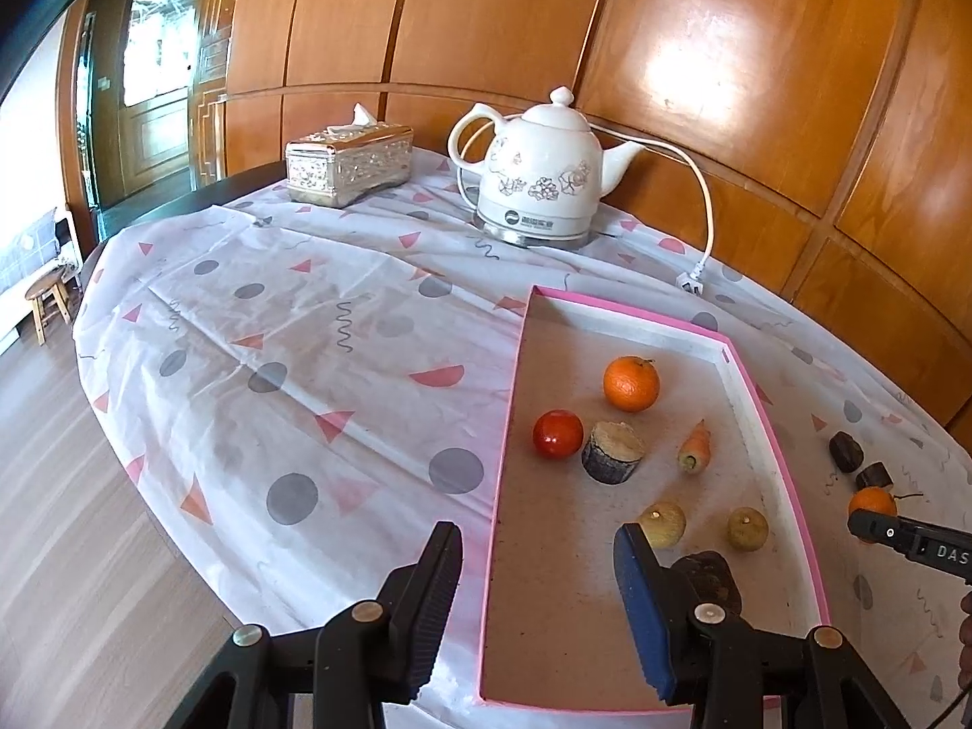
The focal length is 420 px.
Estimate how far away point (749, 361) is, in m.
0.389
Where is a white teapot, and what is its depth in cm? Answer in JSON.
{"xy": [544, 170], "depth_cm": 39.5}
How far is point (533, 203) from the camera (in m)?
0.422
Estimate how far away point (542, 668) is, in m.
0.163
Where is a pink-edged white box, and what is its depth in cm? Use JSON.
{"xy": [556, 636], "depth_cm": 17.5}
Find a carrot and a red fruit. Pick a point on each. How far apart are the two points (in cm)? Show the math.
Carrot: at (694, 454), depth ~ 24.8 cm
Red fruit: at (559, 432), depth ~ 23.3 cm
Gap in the image plane ~ 8.8 cm
Depth gap = 24.8 - 23.3 = 1.5 cm
Total distance = sqrt(gap in the image plane**2 + depth gap**2) = sqrt(8.8**2 + 1.5**2) = 8.9 cm
